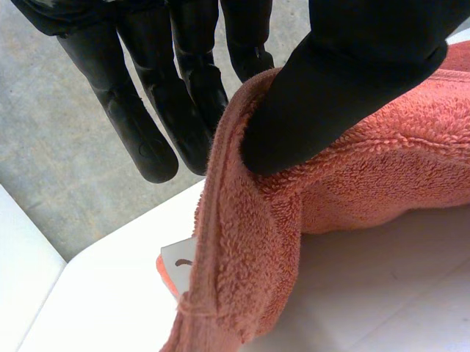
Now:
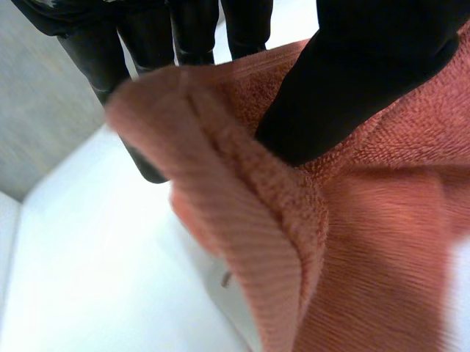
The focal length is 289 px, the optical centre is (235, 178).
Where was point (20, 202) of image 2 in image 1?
[67, 262]
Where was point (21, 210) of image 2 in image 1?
[64, 271]
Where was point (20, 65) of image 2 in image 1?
[107, 145]
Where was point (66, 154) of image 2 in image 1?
[119, 225]
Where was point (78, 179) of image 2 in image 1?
[121, 252]
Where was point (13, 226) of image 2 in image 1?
[51, 285]
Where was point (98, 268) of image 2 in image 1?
out of view
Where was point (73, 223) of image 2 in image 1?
[100, 299]
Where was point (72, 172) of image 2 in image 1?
[118, 244]
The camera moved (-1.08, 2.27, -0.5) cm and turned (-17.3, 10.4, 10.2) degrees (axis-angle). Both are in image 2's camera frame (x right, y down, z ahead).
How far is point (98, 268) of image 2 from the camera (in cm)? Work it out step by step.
In image 1: out of view, so can't triangulate
Depth by eye ≈ 31.9 cm
